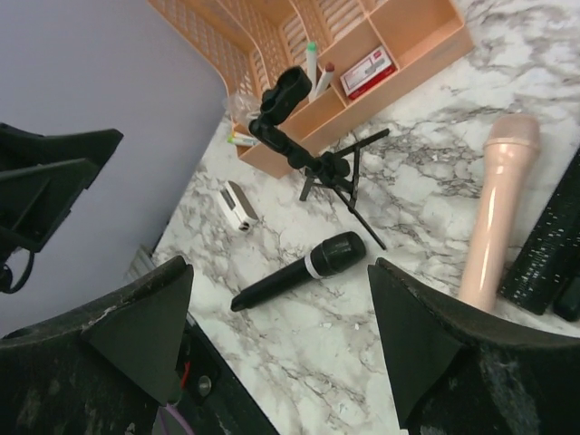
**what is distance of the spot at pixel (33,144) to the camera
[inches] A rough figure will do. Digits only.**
14

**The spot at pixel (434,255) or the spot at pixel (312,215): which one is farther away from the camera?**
spot at pixel (312,215)

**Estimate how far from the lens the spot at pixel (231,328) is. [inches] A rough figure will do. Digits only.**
22

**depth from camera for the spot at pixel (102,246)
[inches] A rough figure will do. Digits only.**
29

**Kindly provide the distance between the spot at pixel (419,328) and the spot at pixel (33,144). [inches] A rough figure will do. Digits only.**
16

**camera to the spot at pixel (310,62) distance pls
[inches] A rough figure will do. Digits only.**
18

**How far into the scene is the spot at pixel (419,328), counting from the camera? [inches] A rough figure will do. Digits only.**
4

